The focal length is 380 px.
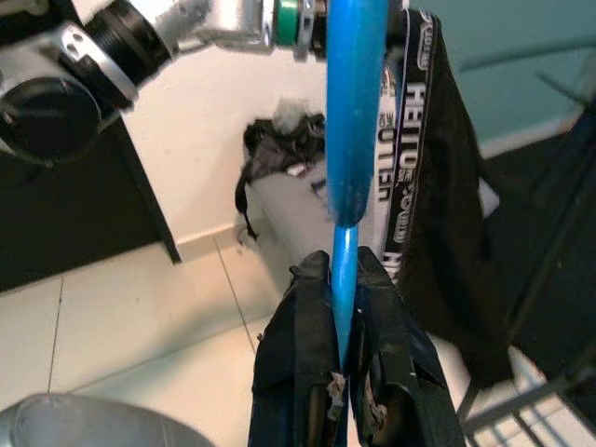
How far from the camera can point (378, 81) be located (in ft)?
0.229

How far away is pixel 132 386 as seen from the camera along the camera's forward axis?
943 mm

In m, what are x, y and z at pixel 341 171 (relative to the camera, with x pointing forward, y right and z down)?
(0.075, 0.008, -0.009)

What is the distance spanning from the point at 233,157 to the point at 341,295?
101.9cm

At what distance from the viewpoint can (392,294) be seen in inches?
3.11

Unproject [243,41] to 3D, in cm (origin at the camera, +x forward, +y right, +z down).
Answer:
(28.4, -4.2, -13.4)

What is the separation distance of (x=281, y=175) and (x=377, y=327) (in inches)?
36.84

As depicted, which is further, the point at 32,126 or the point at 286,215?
the point at 286,215

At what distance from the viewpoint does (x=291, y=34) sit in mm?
278

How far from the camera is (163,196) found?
106.6 centimetres

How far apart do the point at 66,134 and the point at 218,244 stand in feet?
3.215

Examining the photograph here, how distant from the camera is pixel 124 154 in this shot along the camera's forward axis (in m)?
1.000

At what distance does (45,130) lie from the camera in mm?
243

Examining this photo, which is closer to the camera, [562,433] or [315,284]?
[315,284]

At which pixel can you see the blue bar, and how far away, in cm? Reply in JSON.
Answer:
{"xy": [347, 140], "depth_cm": 7.2}

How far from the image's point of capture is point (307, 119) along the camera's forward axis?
1.030 meters

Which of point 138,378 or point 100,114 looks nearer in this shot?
point 100,114

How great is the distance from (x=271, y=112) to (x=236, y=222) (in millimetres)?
365
